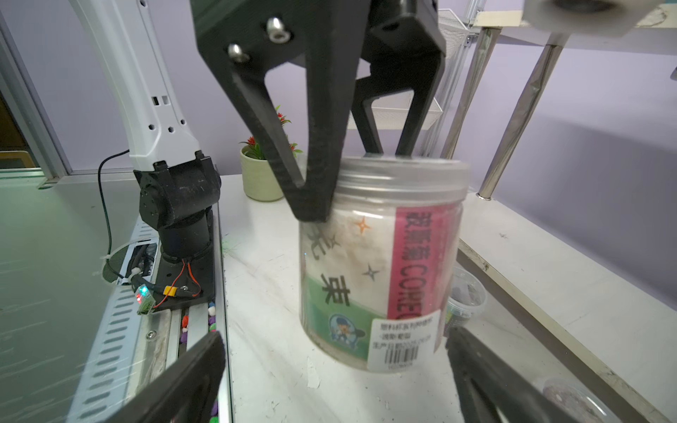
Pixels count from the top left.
**What is the distance between the camera and pixel (x=331, y=339)? Answer in a sentence.**
It's roughly 110 millimetres from the lens.

**What is the distance between the camera and pixel (x=178, y=111)? Answer in a sentence.**
It's roughly 284 millimetres from the lens.

**What is the distance between the camera and pixel (x=239, y=254)? Answer in a sentence.**
It's roughly 386 millimetres from the lens.

**What is the distance between the camera and pixel (x=515, y=373)? Answer in a sentence.**
It's roughly 67 millimetres from the lens.

